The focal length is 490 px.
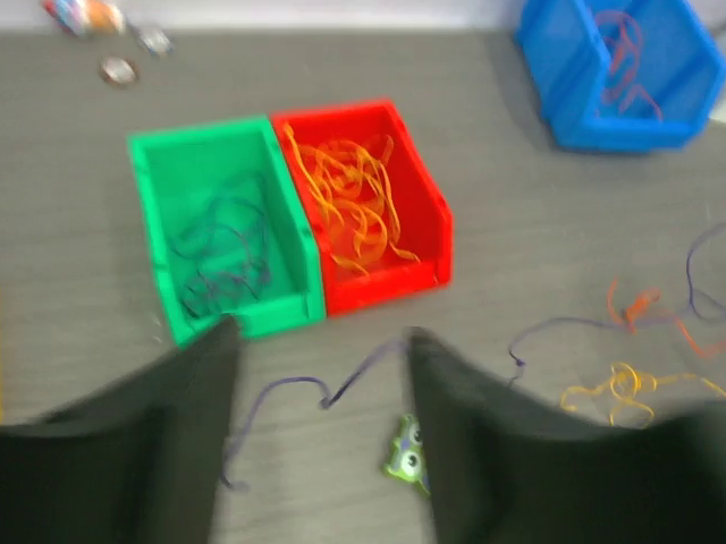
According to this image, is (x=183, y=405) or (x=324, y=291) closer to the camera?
(x=183, y=405)

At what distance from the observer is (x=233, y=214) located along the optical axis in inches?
18.15

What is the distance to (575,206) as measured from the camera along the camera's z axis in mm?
559

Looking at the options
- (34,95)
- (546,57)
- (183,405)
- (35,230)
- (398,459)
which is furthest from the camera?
(546,57)

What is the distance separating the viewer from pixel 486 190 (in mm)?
544

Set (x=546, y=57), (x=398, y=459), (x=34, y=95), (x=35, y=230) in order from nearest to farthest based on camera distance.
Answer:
1. (x=398, y=459)
2. (x=35, y=230)
3. (x=34, y=95)
4. (x=546, y=57)

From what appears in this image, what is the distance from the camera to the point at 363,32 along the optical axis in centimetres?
62.7

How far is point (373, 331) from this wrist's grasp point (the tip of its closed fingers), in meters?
0.297

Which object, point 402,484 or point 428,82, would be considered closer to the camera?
point 402,484

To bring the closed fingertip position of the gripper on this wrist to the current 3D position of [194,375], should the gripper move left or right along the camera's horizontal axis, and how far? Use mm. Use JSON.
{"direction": "left", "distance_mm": 20}

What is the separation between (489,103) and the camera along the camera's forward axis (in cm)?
60.9

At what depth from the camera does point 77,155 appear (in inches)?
18.28

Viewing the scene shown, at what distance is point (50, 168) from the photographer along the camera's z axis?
45.1 cm

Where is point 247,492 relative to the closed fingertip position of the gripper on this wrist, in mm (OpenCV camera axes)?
(-74, 148, 214)

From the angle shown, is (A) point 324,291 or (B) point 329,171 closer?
(A) point 324,291

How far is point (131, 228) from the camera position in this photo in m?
0.440

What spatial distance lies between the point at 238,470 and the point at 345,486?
8.3cm

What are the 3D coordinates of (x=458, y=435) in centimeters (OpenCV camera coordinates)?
(1.6, 2.8, 8.5)

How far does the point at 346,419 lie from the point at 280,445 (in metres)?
0.057

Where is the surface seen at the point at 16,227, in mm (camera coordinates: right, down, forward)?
(-311, -40, 418)

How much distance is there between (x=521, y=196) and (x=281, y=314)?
0.310 meters

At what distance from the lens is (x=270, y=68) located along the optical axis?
0.567 m

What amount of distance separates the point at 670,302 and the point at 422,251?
0.275 m

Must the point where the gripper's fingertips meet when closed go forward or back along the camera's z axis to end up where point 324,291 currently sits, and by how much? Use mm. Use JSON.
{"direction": "forward", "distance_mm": 249}

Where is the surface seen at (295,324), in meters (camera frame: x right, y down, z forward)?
(-0.056, 0.043, 0.398)

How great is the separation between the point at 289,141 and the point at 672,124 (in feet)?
1.430

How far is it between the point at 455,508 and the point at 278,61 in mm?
579
